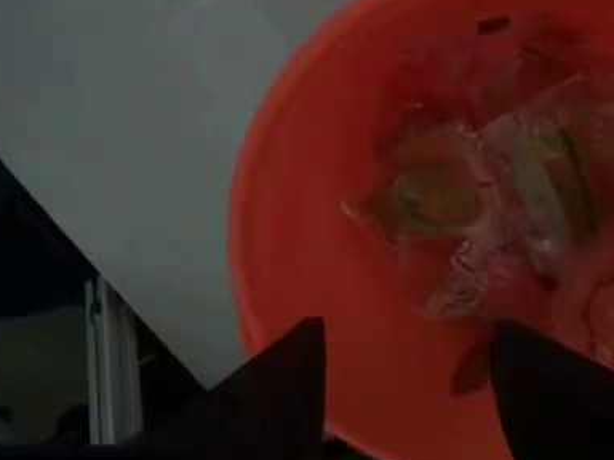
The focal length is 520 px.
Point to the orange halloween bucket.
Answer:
(328, 166)

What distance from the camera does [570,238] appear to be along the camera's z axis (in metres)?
0.16

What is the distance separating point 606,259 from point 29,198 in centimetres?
28.4

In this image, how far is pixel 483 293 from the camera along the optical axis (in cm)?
17.1

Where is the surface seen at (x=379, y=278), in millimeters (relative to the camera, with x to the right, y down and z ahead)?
(25, 17, 178)

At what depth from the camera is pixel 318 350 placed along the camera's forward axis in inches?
3.57

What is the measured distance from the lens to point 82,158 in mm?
273

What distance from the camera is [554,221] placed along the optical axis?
0.513 ft

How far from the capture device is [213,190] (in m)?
0.26

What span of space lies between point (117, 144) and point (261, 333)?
16.1 centimetres

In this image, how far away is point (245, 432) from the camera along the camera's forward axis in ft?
0.20

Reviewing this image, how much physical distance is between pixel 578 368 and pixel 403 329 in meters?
0.10

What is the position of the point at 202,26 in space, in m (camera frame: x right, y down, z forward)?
(-0.044, -0.086, 0.230)

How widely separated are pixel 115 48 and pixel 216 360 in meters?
0.17

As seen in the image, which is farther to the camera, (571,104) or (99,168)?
(99,168)

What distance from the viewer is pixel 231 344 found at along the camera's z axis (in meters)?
0.30

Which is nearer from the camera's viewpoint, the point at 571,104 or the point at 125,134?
the point at 571,104
